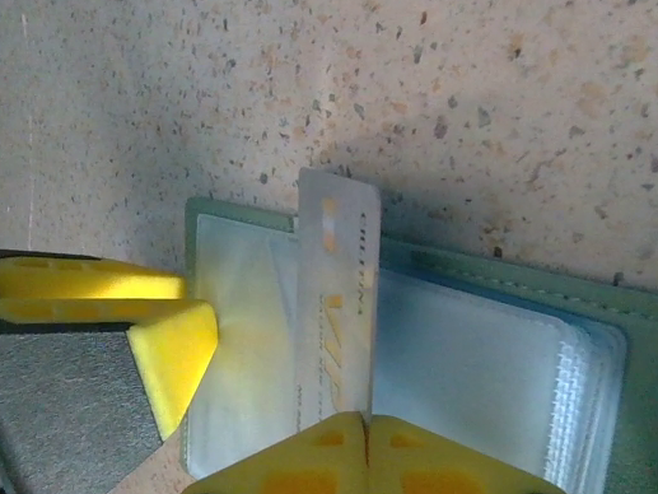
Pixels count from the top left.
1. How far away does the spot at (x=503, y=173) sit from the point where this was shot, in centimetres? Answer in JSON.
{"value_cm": 9.2}
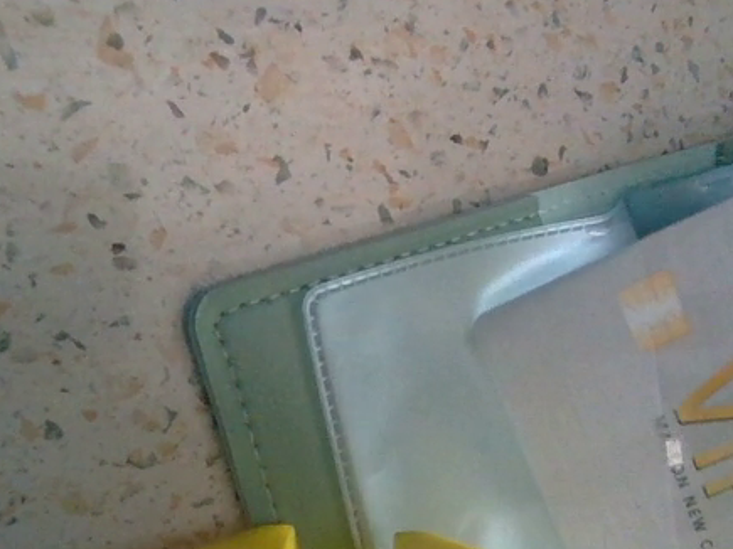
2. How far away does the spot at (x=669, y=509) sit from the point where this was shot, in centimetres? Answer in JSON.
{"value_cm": 10.6}
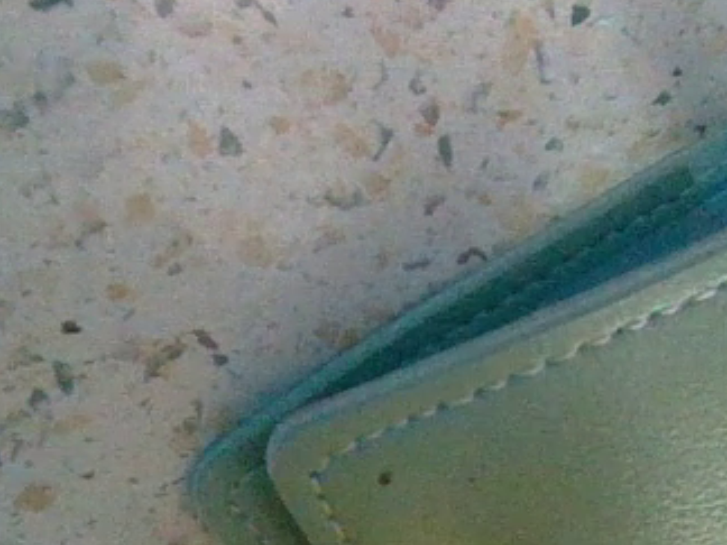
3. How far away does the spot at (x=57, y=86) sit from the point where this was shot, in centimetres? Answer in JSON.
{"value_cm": 6.9}
